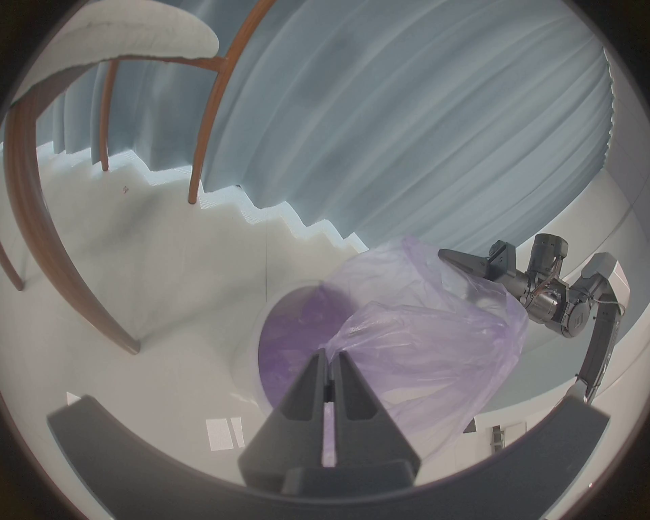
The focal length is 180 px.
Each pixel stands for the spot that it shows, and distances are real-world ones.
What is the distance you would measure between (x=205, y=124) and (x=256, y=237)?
354mm

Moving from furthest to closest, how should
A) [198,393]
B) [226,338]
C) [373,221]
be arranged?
1. [373,221]
2. [226,338]
3. [198,393]

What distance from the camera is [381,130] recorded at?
447mm

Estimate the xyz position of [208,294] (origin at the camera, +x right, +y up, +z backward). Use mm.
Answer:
(-277, -80, -365)

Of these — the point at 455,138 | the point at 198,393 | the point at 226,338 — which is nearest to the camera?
the point at 198,393

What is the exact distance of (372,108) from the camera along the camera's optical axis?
395mm

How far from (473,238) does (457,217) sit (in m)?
0.365

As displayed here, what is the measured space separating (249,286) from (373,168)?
542mm

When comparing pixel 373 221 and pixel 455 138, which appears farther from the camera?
pixel 373 221

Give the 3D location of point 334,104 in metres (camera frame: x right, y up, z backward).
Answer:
(0.025, 0.411, -0.362)

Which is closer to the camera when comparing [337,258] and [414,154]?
[414,154]

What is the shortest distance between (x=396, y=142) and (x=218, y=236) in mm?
612

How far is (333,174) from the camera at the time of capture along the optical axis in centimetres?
56.6

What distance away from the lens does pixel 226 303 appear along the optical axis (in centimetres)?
38.4

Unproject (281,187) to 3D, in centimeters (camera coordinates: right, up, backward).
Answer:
(-14.6, 24.6, -55.2)

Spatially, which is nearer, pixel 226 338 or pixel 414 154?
pixel 226 338

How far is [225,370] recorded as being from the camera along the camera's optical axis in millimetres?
304

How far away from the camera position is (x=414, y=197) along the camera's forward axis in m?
0.656

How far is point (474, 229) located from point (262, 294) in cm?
120.6

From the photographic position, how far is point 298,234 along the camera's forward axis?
2.256ft

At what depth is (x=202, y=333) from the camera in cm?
31.2

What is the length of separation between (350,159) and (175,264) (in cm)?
58.7

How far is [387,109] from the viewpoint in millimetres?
401
